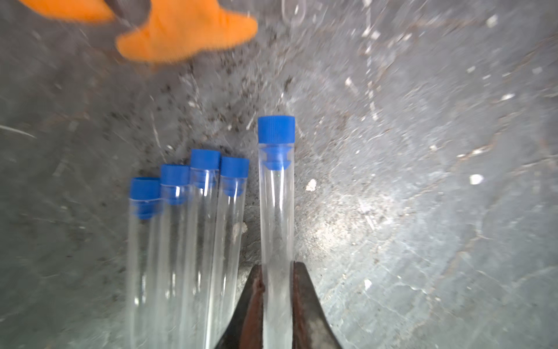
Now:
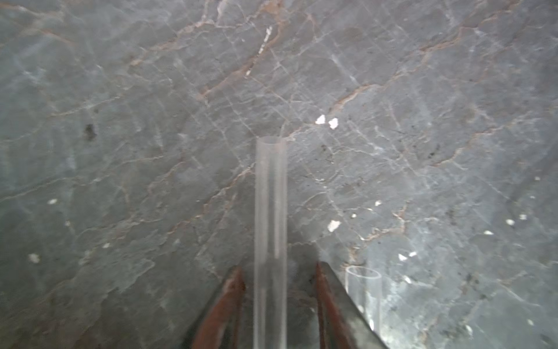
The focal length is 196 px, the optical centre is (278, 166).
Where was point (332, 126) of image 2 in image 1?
out of view
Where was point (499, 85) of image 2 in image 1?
out of view
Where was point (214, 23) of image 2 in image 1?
out of view
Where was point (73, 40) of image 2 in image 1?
out of view
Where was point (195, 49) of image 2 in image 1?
out of view
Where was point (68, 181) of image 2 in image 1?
out of view
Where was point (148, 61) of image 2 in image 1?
out of view
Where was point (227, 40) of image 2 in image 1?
out of view
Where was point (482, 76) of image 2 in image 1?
out of view
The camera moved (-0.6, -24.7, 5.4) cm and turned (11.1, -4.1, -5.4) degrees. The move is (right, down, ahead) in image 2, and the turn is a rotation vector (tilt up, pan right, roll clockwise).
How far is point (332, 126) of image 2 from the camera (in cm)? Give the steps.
In image 1: out of view, so can't triangulate
Depth: about 10.9 cm
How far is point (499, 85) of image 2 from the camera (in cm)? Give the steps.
In image 1: out of view, so can't triangulate
Depth: about 11.2 cm
